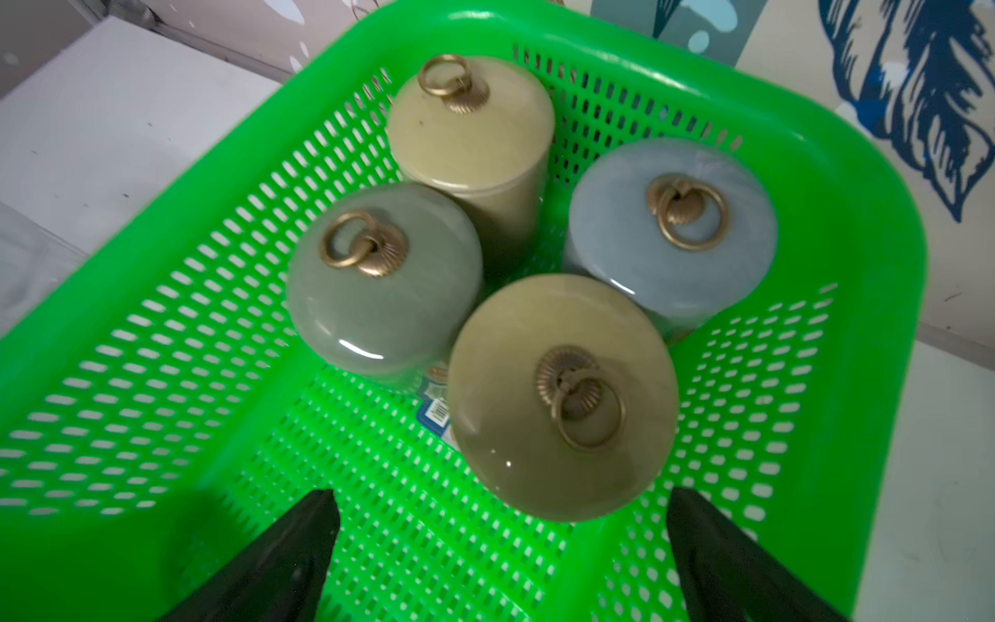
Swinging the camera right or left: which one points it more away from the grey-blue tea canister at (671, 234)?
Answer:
left
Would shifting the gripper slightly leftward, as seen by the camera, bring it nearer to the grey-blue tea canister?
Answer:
no
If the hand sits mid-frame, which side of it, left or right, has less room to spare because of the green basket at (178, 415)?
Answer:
left
